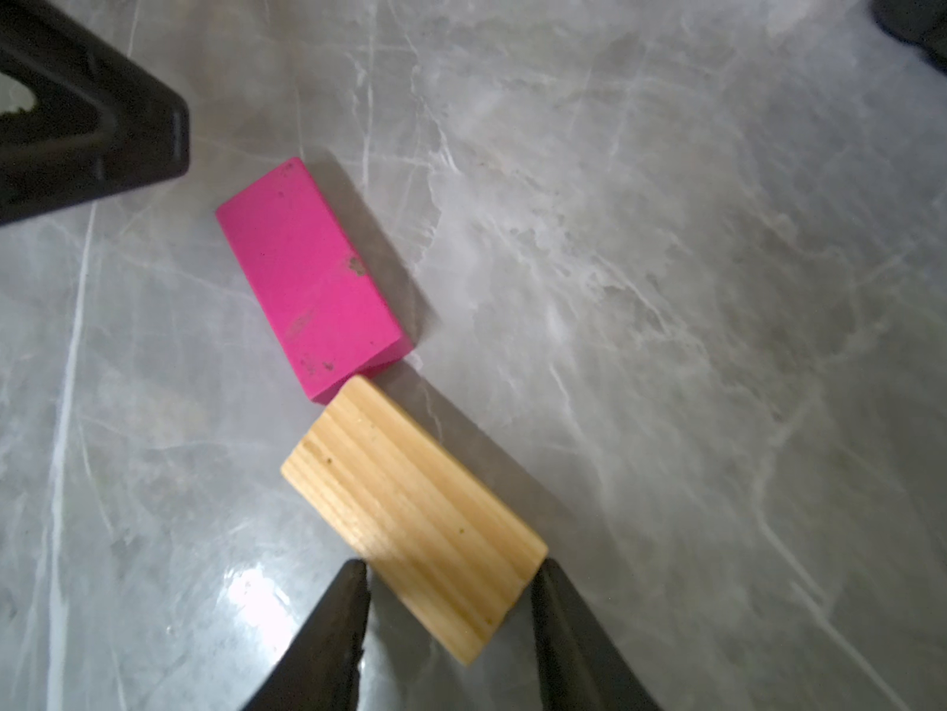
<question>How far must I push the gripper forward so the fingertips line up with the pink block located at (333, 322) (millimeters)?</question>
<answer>The pink block located at (333, 322) is 32 mm ahead.</answer>
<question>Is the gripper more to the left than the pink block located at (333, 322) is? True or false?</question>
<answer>False</answer>
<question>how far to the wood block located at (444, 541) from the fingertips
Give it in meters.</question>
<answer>Looks like 0.013 m.</answer>
